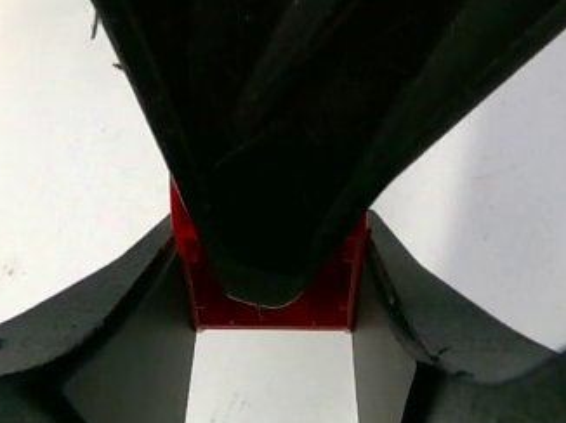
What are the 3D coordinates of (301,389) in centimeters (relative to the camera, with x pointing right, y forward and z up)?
(1.0, 36.0, -9.1)

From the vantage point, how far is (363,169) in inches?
4.09

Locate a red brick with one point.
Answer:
[273, 316]

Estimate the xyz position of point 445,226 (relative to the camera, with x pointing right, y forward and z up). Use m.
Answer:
(0.088, 0.367, -0.008)

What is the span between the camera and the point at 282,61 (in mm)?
90

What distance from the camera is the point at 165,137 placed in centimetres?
9.6

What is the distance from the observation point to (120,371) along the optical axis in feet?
0.278

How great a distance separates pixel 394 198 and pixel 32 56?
0.929 feet

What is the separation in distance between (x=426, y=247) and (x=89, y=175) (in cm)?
21.6

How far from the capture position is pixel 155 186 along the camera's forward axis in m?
0.421

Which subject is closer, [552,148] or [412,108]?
[412,108]

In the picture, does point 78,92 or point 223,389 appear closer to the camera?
point 223,389

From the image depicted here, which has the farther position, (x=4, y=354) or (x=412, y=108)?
(x=412, y=108)

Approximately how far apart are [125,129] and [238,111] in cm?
36.0

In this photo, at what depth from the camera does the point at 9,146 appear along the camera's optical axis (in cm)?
46.0

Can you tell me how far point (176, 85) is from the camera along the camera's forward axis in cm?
9.2

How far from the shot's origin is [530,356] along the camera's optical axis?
0.073 m

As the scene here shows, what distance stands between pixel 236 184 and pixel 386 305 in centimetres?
2.9
